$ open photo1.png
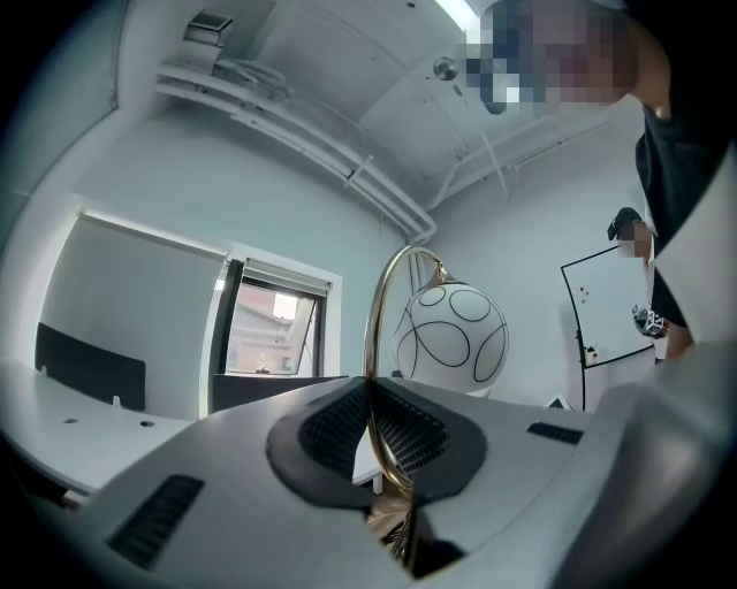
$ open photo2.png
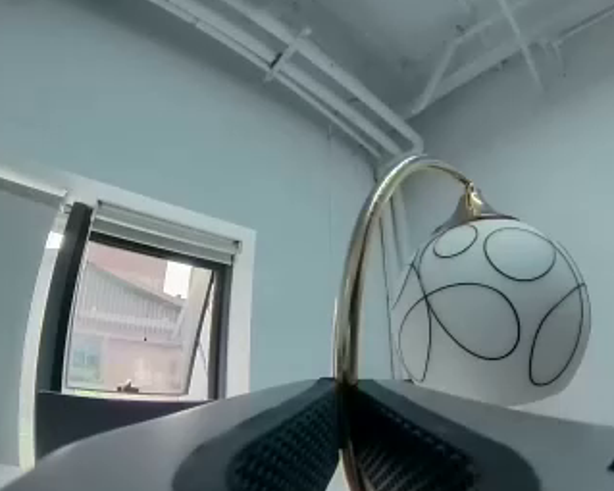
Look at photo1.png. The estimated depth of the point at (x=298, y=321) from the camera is 136 cm.
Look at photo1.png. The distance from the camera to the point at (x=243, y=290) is 110 cm.
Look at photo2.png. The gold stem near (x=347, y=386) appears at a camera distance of 10 cm.
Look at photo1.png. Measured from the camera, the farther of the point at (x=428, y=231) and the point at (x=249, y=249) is the point at (x=428, y=231).
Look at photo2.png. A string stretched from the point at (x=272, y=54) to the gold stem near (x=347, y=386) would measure 178 cm.
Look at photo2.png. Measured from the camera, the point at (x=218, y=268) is 149 cm away.
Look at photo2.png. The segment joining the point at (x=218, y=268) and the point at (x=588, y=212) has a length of 219 cm.
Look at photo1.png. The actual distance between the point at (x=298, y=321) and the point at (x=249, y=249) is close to 68 cm.
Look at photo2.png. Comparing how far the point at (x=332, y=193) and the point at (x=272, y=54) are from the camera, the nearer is the point at (x=272, y=54).
